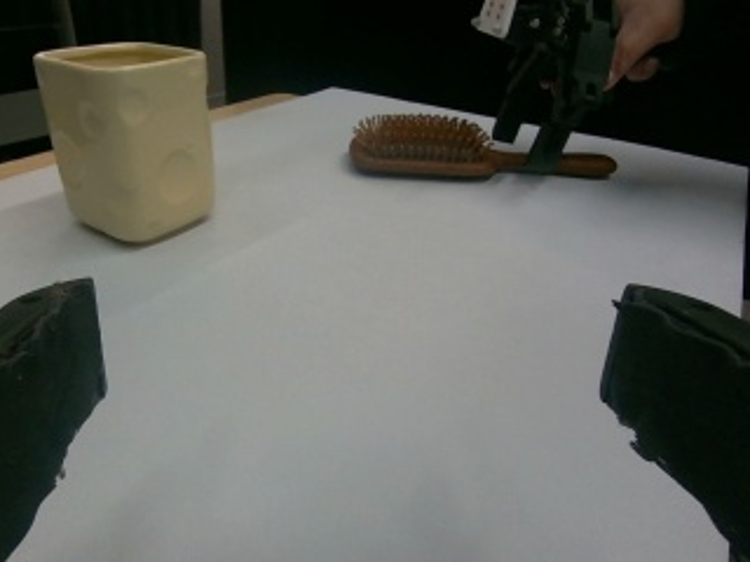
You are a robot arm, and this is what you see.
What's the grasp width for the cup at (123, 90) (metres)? 0.097m.
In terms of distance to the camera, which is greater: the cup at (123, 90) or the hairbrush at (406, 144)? The hairbrush.
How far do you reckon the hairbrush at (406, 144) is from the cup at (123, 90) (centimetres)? 25.3cm.
